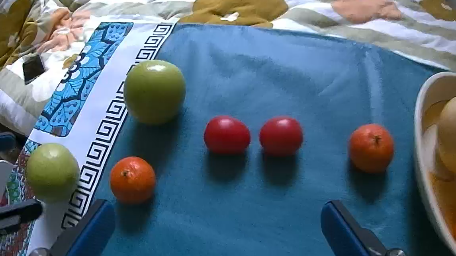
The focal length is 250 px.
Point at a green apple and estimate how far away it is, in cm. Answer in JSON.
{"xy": [155, 84], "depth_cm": 18.3}
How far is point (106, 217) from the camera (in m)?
0.099
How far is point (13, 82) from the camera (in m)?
0.577
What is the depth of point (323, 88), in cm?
21.3
